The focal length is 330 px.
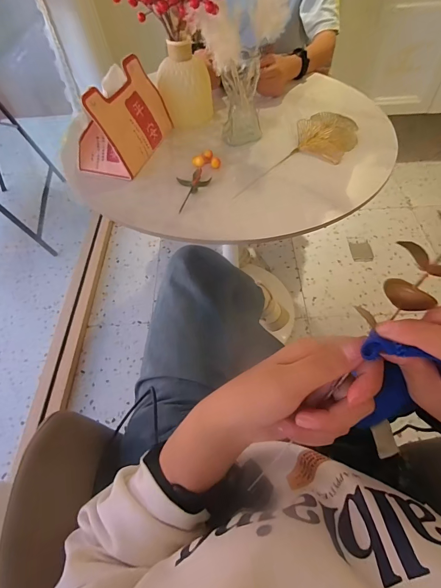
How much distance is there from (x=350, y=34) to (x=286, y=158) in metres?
1.346

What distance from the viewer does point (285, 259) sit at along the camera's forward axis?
1.449 m

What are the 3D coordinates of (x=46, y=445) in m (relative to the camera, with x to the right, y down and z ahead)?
(-0.209, 0.182, 0.403)

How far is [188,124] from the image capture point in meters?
0.735

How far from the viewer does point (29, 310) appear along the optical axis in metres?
1.345

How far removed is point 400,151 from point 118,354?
1.698m

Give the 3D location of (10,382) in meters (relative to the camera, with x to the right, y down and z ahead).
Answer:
(-0.737, 0.309, 1.177)

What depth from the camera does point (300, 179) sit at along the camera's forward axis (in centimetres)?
61.1

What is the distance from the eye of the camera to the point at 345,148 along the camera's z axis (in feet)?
2.157

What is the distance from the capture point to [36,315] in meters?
1.333

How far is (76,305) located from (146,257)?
36.1cm

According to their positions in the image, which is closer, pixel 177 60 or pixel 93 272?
pixel 177 60

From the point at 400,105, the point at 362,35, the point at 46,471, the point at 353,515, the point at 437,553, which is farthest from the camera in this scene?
the point at 400,105

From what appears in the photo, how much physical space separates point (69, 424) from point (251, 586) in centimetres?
34.0

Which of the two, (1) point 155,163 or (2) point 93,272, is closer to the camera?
(1) point 155,163

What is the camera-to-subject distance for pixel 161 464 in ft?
0.877

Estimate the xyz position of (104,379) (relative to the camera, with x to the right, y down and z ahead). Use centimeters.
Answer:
(-39.9, 29.3, 115.3)

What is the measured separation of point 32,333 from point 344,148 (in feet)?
4.033

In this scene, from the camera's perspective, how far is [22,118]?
1.621 metres

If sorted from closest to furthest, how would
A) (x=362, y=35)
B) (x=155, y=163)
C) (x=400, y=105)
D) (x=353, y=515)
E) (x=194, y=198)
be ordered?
(x=353, y=515)
(x=194, y=198)
(x=155, y=163)
(x=362, y=35)
(x=400, y=105)

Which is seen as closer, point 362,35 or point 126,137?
point 126,137

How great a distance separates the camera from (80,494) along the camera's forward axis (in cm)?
42.2

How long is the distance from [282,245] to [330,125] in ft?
2.568
